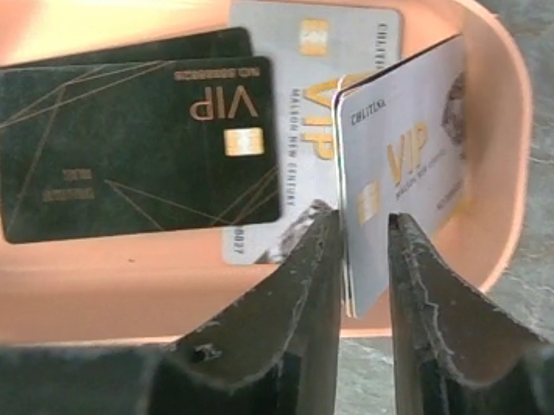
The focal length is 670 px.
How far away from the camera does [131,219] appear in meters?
0.219

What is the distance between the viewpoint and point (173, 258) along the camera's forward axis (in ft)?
0.738

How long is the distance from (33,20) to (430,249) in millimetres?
144

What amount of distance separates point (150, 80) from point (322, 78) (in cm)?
5.2

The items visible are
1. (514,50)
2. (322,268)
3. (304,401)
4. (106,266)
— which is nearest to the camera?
(304,401)

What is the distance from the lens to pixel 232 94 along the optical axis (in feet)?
0.684

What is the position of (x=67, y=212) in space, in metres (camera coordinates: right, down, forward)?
(-0.063, 0.001, 0.218)

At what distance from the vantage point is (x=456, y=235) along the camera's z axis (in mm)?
213

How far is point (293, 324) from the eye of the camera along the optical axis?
0.287 ft

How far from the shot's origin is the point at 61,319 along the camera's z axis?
0.692 feet

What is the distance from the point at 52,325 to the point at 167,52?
87 millimetres

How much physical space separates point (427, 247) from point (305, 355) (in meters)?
0.048

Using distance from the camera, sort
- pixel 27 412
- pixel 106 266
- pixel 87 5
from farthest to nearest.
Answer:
pixel 106 266 > pixel 87 5 > pixel 27 412

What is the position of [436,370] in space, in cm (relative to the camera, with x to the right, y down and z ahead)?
(1.6, 1.6, 6.5)

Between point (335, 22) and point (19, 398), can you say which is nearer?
point (19, 398)

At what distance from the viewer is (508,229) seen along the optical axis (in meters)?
0.194

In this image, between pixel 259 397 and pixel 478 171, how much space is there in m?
0.169

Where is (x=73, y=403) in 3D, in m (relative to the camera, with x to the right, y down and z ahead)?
(-0.010, 0.009, 0.035)

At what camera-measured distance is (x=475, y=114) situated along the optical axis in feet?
0.652

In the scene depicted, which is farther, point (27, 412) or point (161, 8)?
point (161, 8)

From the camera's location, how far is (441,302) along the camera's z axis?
9.2 centimetres

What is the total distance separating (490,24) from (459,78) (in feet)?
0.061

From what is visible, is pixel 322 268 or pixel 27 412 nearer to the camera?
pixel 27 412
